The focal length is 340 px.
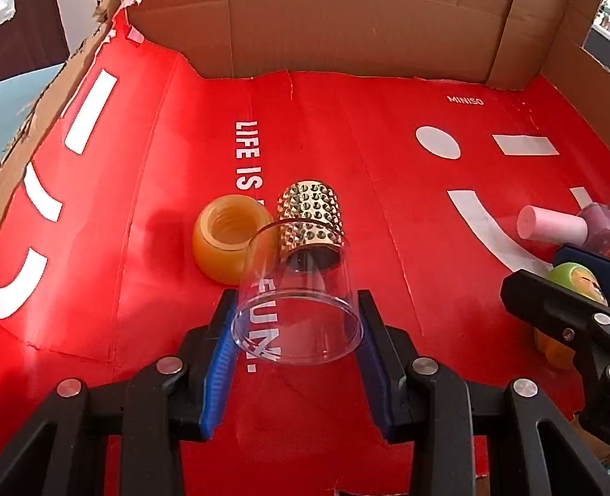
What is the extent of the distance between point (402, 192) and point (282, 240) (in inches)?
3.26

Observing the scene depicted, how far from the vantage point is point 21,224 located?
0.283ft

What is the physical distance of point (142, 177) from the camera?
0.139m

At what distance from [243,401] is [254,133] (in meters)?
0.142

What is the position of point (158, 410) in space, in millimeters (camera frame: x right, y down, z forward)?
(-31, 36, 64)

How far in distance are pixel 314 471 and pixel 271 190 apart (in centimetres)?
12.4

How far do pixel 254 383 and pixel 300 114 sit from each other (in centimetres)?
15.5

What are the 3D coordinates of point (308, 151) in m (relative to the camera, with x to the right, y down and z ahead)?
(0.002, -0.052, 0.181)

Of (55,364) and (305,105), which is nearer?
(55,364)

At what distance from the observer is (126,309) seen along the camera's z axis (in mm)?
111

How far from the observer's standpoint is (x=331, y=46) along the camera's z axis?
0.211 metres

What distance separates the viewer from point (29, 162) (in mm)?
89

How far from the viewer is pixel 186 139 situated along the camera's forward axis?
171 millimetres

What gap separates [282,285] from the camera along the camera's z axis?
3.94 inches

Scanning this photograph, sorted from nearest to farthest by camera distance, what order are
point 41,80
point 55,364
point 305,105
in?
point 55,364
point 305,105
point 41,80

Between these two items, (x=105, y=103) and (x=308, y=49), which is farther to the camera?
(x=308, y=49)

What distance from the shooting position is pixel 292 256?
10.9cm

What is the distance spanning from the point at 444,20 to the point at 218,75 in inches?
6.78

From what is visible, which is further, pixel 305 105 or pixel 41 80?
pixel 41 80

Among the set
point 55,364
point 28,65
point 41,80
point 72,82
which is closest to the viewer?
point 55,364

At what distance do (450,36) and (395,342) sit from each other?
23.4 cm

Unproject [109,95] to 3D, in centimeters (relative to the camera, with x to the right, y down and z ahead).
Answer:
(-10.1, -7.7, 14.4)

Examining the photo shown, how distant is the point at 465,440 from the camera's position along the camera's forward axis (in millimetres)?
56
